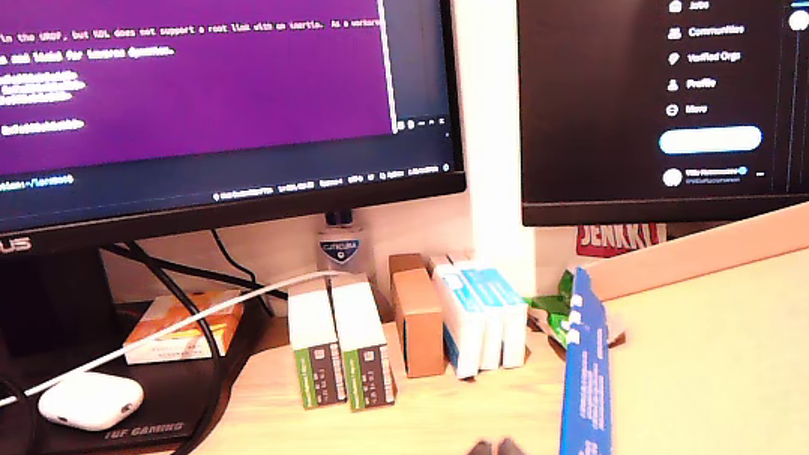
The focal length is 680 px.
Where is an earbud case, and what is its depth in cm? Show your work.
Location: (87, 398)
Opposite edges: (44, 393), (136, 409)
Span in pixels = √((136 - 44)² + (409 - 393)²) = 93 px
Real span ≈ 6.1 cm
Distance from the camera = focal length × real span / span in pixels = 680 × 6.1 / 93 = 44.6 cm
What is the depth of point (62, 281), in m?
0.515
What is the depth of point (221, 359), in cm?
51.1
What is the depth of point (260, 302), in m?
0.620
